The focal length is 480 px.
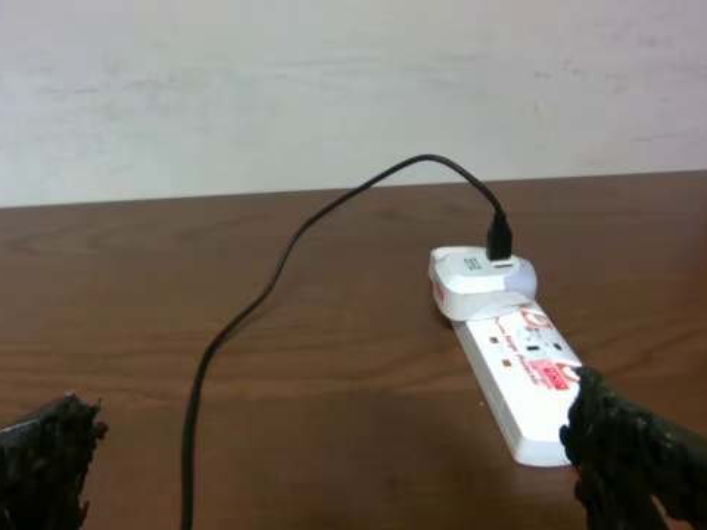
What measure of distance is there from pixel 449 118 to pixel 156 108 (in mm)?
355

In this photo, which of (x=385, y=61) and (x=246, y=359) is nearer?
(x=246, y=359)

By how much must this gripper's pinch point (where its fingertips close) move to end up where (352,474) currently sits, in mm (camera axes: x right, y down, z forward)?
(7, 85, 177)

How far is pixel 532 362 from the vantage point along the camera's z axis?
1.026 feet

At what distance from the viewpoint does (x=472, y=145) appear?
2.032 ft

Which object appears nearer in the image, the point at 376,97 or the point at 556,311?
the point at 556,311

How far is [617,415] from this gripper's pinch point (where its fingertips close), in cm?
5.4

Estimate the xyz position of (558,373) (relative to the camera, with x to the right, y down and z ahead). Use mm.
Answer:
(126, 67, 304)

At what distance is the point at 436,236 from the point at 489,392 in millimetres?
223

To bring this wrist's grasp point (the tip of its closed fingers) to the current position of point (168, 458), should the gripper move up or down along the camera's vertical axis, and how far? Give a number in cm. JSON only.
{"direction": "down", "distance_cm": 8.2}

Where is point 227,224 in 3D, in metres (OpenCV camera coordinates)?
(-0.146, -0.047, 0.542)

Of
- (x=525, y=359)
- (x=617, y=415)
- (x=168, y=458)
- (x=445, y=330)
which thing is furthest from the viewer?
(x=445, y=330)

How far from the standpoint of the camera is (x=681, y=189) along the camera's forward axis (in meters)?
0.600

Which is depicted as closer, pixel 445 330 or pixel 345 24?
pixel 445 330

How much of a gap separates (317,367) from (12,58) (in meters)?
0.495

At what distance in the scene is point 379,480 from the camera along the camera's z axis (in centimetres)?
26.8

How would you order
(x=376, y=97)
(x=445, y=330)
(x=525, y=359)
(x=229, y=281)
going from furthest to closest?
(x=376, y=97)
(x=229, y=281)
(x=445, y=330)
(x=525, y=359)

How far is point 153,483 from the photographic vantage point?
10.43 inches

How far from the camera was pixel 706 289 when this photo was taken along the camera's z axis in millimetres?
424

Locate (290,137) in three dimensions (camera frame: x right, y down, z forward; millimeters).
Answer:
(-78, -158, 588)

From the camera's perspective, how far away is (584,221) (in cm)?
53.2

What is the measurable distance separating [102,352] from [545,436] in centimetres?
31.5

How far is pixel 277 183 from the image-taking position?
61.5 centimetres

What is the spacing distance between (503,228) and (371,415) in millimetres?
161

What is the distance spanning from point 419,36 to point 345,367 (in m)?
0.398

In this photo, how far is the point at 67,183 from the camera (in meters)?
0.581

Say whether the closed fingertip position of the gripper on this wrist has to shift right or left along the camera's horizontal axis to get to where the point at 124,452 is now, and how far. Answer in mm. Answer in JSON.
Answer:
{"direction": "left", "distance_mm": 133}
